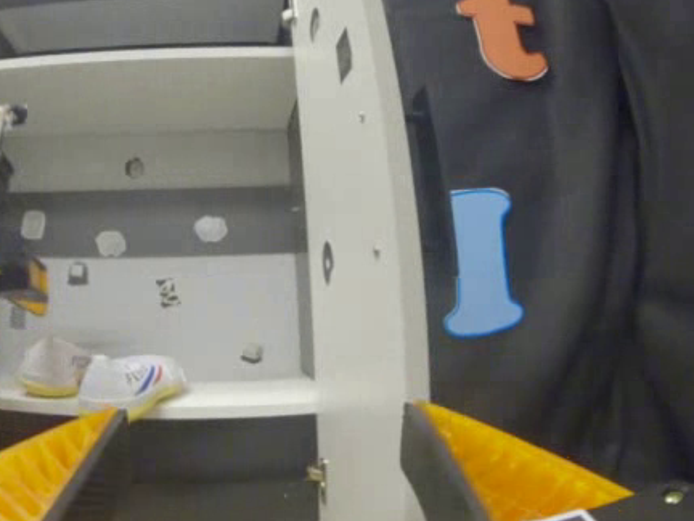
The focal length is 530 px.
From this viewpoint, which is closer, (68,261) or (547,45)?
(68,261)

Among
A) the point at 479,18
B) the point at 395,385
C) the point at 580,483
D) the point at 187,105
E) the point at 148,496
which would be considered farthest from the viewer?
the point at 479,18

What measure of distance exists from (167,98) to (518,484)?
27.85 inches

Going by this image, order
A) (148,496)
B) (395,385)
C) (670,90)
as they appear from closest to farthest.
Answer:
(395,385)
(148,496)
(670,90)

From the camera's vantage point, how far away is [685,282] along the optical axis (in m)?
0.916

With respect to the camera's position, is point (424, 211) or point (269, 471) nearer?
point (269, 471)

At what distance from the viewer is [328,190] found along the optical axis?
42.5 centimetres

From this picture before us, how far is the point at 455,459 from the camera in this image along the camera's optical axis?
0.124 meters

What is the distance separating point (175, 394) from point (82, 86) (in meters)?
0.469

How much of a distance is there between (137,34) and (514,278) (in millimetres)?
875

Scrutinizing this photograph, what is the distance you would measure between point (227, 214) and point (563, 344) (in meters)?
0.728

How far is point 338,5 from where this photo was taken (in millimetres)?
345

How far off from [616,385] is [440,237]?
1.946ft

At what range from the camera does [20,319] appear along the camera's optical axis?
0.706 meters

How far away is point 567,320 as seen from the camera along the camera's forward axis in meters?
0.995

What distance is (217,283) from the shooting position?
794 mm

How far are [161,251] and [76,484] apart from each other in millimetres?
719

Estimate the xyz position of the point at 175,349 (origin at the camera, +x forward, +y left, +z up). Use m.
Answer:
(0.769, 0.263, -0.165)

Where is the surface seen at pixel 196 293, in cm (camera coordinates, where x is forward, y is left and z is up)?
(78.5, 23.4, -6.2)

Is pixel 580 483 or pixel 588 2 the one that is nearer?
pixel 580 483

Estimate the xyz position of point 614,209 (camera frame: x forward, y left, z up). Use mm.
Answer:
(1032, -601, 106)

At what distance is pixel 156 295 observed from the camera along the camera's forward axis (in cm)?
77.0

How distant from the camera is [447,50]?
1019mm
